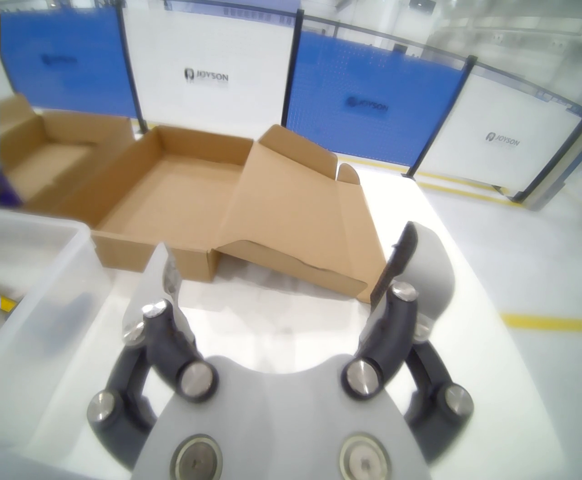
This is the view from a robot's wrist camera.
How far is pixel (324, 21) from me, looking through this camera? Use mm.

~1617 mm

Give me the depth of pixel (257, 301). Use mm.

~287 mm

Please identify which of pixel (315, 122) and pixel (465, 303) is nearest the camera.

pixel (465, 303)

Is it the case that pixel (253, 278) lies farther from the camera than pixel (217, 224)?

no

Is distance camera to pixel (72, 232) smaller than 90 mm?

no

